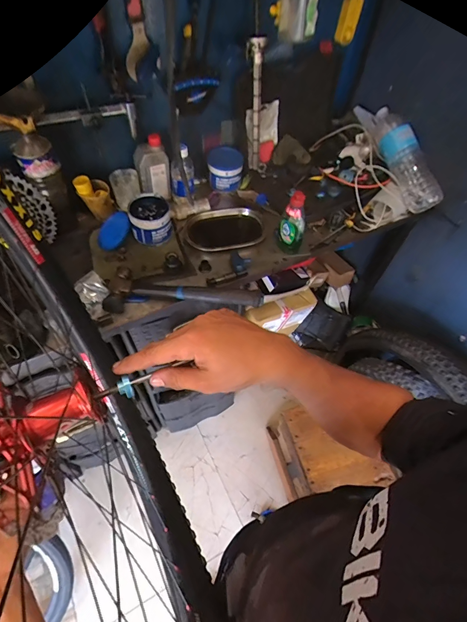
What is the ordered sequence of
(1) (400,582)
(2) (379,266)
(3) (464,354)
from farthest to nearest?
(2) (379,266), (3) (464,354), (1) (400,582)

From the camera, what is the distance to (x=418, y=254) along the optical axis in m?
1.095

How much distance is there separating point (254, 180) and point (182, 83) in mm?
323

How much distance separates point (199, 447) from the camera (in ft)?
4.625

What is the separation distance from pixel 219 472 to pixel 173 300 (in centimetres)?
91.2

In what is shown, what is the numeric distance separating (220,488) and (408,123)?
1376 millimetres

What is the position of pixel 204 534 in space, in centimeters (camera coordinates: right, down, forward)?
(-10.6, 82.3, 122.8)

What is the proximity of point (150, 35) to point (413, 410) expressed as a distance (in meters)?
0.871

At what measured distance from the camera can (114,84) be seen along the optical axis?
725 millimetres

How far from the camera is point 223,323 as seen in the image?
33.9cm

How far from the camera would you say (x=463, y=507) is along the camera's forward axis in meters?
0.204

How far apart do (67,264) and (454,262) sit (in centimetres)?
111.9

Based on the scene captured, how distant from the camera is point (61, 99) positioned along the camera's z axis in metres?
0.696

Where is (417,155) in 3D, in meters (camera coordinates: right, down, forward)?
(0.501, -0.424, 0.906)

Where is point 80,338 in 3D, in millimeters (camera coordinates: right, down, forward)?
(-281, 50, 611)

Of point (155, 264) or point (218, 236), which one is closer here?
point (155, 264)

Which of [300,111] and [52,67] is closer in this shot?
[52,67]

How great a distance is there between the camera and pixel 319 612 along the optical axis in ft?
0.837

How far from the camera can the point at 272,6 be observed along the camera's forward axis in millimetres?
785

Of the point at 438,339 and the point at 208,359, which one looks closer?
the point at 208,359

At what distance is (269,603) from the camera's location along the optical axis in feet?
1.100

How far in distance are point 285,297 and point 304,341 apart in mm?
359

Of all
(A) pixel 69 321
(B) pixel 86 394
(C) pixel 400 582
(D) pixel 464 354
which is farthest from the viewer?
(D) pixel 464 354
